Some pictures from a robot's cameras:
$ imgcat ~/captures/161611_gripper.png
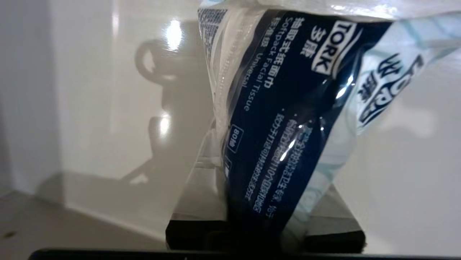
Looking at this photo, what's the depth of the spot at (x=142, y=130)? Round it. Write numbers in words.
Eight inches.
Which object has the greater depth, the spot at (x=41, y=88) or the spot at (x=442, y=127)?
The spot at (x=41, y=88).
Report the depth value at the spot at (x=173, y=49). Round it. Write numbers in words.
Seven inches.
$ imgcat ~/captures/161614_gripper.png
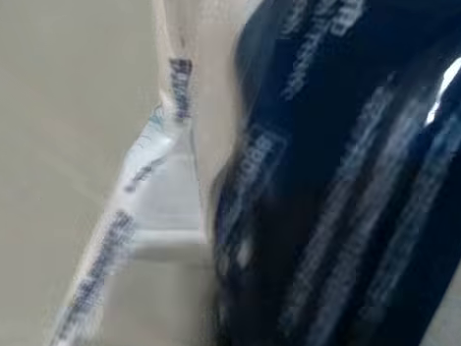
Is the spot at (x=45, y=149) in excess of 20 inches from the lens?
No.
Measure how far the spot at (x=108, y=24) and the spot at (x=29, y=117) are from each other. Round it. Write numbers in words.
Two inches.
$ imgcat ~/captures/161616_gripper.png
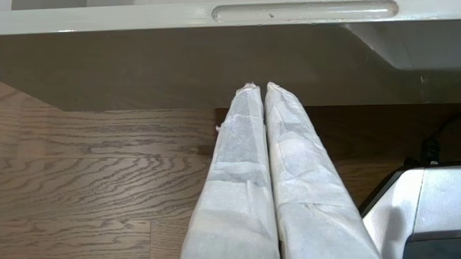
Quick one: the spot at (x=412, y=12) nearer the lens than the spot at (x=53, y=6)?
Yes.
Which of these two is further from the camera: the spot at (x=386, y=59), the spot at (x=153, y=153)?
The spot at (x=153, y=153).
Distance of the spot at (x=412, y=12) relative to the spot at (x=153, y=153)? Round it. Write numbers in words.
Twenty-seven inches.
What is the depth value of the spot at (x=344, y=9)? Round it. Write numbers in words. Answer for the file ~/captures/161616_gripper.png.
Eleven inches.
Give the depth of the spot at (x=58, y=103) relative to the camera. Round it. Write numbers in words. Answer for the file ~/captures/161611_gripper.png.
Nine inches.
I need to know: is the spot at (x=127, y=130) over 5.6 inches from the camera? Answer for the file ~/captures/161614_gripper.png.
Yes.
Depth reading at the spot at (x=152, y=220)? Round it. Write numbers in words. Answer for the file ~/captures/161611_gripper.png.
Nine inches.
